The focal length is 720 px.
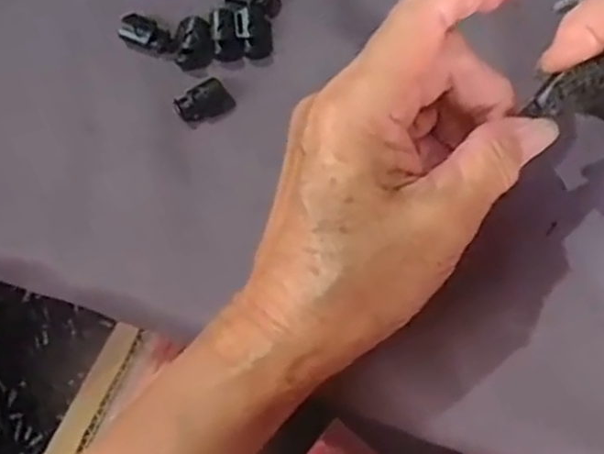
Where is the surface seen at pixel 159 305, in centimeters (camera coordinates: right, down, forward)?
(-5.6, 3.1, 28.1)

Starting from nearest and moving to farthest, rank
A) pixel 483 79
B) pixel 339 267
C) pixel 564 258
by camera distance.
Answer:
pixel 339 267, pixel 483 79, pixel 564 258

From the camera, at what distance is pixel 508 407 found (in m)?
0.266

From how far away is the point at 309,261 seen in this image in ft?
0.719

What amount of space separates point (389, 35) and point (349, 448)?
0.207 m

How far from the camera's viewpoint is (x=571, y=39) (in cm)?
22.7

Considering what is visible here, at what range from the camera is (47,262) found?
28.7 cm

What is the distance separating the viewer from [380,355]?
0.889 ft

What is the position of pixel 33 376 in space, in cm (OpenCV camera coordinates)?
(-27.9, 15.5, 73.8)

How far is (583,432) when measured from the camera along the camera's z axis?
10.41 inches

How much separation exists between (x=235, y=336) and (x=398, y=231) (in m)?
0.061

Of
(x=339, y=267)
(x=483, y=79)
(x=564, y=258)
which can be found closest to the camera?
(x=339, y=267)

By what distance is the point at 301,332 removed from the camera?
218mm

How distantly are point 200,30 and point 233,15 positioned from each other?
1.5cm

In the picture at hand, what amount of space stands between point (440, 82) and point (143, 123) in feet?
0.400

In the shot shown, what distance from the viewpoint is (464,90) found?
24.5cm

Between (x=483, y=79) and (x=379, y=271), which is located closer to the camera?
(x=379, y=271)

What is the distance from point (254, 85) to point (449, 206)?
111 millimetres

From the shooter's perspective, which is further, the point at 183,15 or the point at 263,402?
the point at 183,15

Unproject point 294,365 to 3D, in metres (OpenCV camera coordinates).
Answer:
(-0.002, 0.043, 0.221)

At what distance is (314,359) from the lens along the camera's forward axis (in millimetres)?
221

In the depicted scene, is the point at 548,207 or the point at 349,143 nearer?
the point at 349,143
